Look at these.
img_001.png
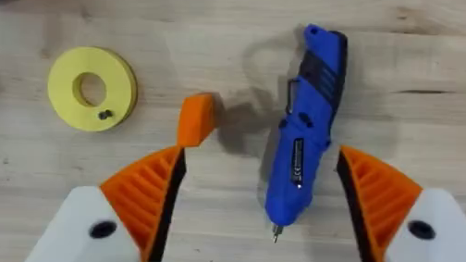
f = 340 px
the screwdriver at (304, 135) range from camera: 32.8 centimetres
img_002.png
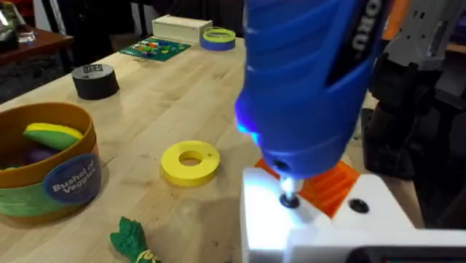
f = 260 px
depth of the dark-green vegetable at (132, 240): 28.3 centimetres
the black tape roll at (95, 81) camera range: 55.2 centimetres
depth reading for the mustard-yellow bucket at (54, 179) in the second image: 28.5 centimetres
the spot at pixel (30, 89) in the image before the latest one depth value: 38.7 centimetres
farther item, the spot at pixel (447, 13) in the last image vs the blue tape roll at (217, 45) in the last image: The blue tape roll at (217, 45) in the last image
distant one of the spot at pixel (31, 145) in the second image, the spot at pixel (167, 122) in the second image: The spot at pixel (167, 122) in the second image
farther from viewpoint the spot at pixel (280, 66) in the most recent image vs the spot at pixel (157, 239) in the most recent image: The spot at pixel (157, 239) in the most recent image
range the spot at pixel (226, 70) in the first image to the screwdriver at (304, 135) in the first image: 10.9 centimetres
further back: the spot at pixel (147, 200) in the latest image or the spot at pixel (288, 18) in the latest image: The spot at pixel (147, 200) in the latest image
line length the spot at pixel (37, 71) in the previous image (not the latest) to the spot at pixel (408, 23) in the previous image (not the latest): 39.9 centimetres
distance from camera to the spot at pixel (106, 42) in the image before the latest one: 37.0 centimetres
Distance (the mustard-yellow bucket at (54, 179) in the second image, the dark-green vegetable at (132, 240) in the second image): 10.6 centimetres
